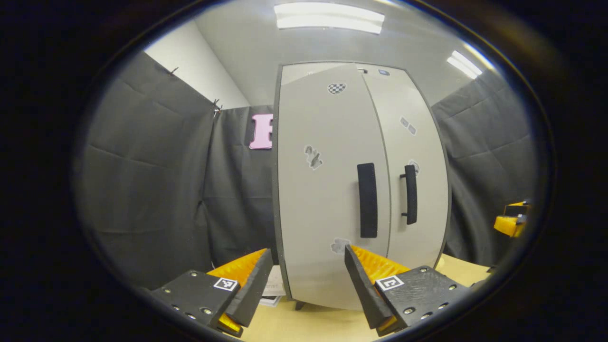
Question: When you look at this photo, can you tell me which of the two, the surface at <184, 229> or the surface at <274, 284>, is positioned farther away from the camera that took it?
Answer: the surface at <184, 229>

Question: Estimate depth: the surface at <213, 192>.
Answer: approximately 916 millimetres

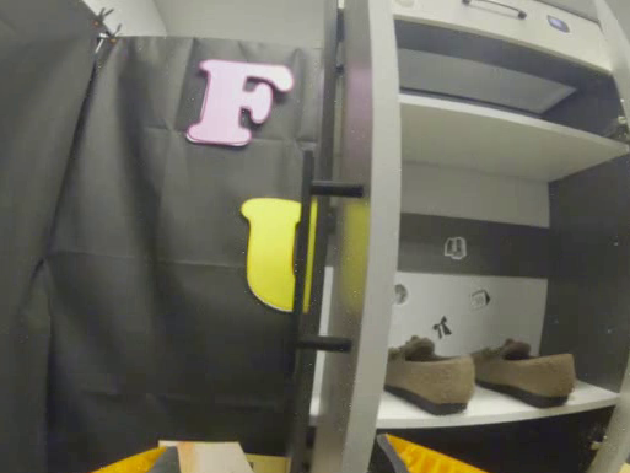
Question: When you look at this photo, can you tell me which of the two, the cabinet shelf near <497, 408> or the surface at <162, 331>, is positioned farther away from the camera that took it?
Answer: the surface at <162, 331>

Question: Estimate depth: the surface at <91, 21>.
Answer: approximately 959 millimetres

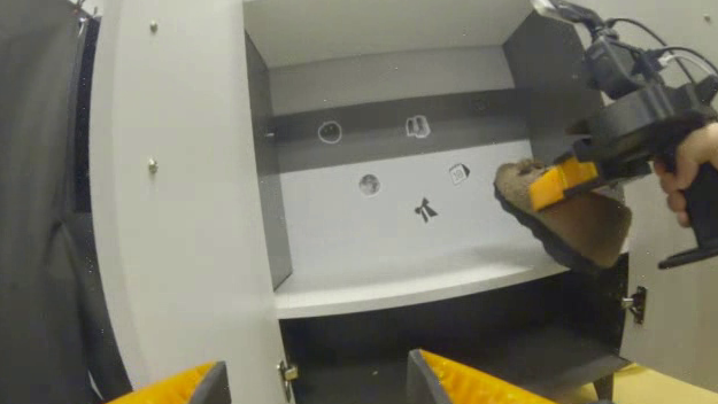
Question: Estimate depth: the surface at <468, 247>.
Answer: approximately 700 millimetres

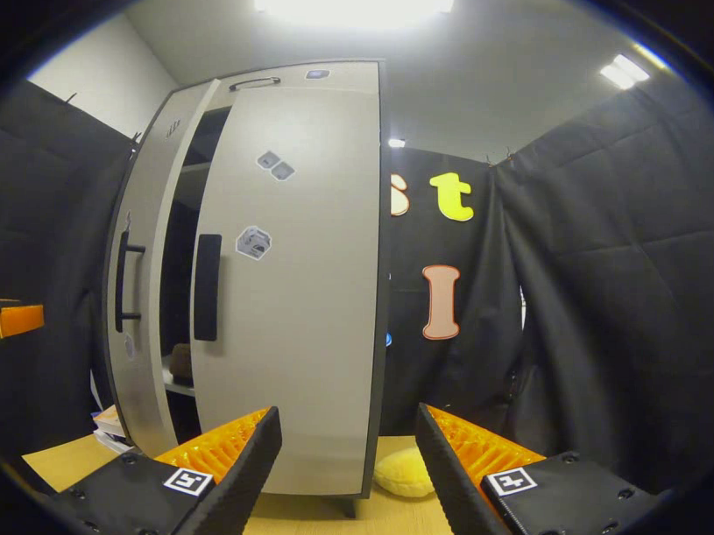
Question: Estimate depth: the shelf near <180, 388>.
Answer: approximately 366 millimetres

